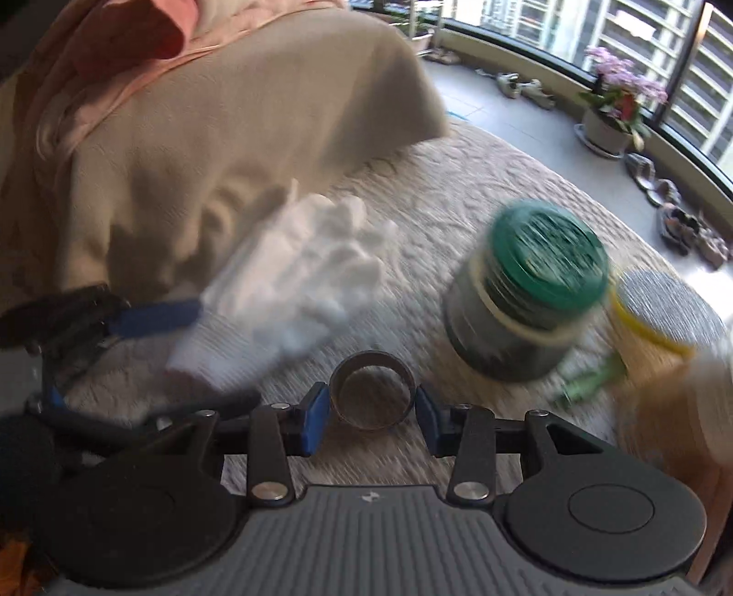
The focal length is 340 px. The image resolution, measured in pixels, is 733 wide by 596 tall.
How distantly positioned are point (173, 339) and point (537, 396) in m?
0.24

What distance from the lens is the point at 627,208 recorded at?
1098mm

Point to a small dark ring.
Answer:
(372, 397)

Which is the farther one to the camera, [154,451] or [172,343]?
[172,343]

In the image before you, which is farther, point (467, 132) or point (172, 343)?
point (467, 132)

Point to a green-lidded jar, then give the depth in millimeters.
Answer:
[532,294], 130 millimeters

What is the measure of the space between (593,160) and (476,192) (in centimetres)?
148.9

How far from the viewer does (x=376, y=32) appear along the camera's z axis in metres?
0.20

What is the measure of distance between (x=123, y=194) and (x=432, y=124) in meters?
0.23

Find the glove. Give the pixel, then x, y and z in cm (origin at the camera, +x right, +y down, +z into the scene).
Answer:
(298, 284), at (-4.6, -1.6, 20.5)

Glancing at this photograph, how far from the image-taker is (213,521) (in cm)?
4.5

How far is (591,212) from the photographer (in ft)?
0.89

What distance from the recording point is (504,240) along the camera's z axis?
143 mm

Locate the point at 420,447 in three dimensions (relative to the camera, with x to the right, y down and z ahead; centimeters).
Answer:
(2.6, 7.6, 17.7)

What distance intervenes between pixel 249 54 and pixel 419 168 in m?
0.18

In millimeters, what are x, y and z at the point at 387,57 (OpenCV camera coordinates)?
(11, -194, 207)

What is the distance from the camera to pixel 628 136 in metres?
1.11

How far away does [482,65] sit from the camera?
5.356 ft

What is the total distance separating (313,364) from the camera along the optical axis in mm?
200

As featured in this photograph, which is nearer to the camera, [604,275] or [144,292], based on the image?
[604,275]
